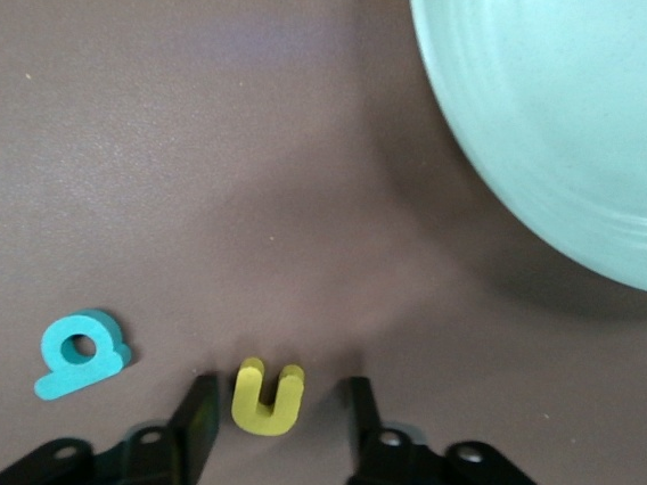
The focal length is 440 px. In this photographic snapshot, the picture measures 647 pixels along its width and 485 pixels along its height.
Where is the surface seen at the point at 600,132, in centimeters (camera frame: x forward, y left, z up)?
(14.2, -8.9, 3.5)

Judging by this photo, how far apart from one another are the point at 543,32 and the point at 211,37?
10.4 centimetres

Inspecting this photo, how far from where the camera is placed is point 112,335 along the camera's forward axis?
146 millimetres

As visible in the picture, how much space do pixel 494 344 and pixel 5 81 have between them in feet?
0.610

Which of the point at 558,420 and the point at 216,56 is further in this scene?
the point at 558,420

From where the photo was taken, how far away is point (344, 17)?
138 mm

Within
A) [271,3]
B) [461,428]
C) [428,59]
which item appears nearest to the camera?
[428,59]

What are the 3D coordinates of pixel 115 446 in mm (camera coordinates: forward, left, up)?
(148, 71, -70)

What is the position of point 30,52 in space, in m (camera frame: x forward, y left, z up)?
(0.137, 0.093, 0.060)

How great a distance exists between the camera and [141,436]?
0.114 metres

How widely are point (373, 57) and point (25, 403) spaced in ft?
0.558

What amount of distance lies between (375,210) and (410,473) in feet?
0.258

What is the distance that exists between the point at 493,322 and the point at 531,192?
49mm

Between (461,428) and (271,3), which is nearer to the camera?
(271,3)

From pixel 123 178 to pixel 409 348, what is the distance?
114mm

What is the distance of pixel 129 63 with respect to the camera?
5.45 inches

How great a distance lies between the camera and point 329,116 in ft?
0.468

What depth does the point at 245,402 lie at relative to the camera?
148 millimetres

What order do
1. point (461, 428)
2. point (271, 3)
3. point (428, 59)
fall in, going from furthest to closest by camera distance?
point (461, 428)
point (271, 3)
point (428, 59)

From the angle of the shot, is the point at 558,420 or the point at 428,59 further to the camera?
the point at 558,420

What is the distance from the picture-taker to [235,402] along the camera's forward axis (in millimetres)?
148

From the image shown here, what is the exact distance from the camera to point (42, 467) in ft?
0.332

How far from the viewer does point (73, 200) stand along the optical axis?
0.144 meters
